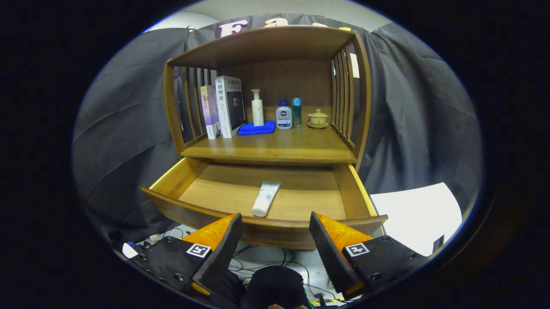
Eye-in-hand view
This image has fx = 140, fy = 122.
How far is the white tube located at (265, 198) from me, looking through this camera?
About 13.0 inches

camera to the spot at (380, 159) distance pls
About 32.7 inches

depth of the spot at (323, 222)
About 4.4 inches

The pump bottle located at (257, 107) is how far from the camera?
About 20.3 inches

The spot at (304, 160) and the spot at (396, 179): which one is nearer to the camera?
The spot at (304, 160)

